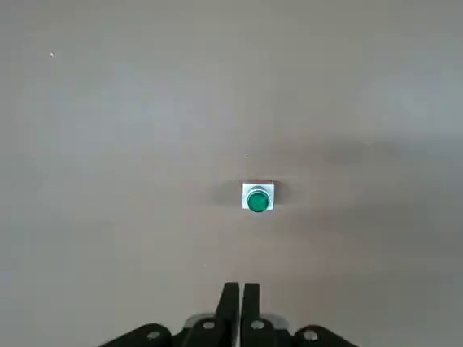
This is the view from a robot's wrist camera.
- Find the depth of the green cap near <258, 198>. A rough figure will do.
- 34 cm
